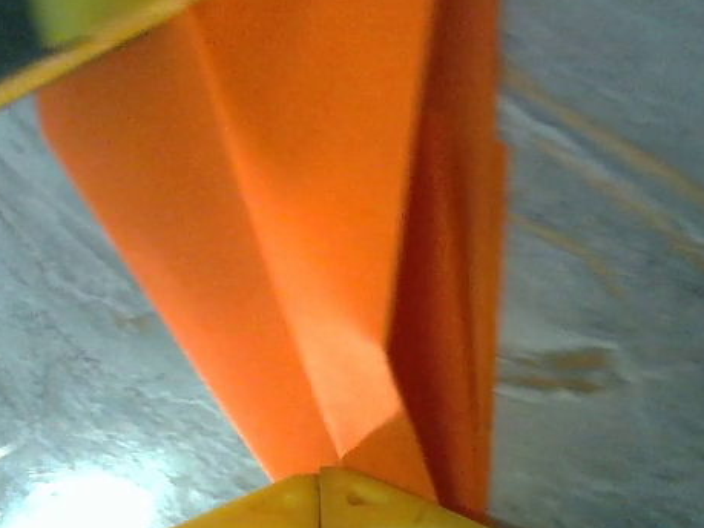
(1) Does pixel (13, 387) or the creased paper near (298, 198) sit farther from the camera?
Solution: Pixel (13, 387).
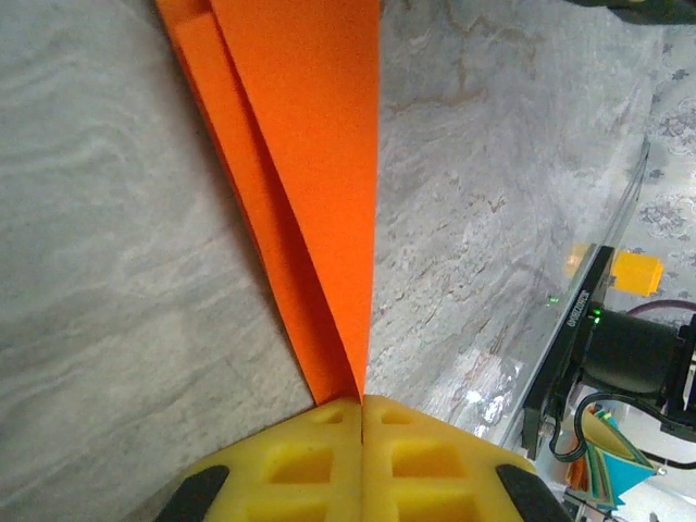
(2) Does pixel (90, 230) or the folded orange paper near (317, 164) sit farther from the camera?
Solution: The folded orange paper near (317, 164).
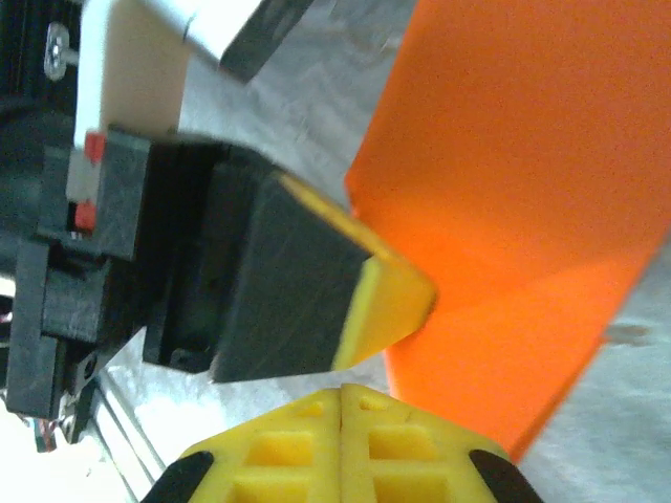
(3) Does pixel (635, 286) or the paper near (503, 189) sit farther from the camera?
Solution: The paper near (503, 189).
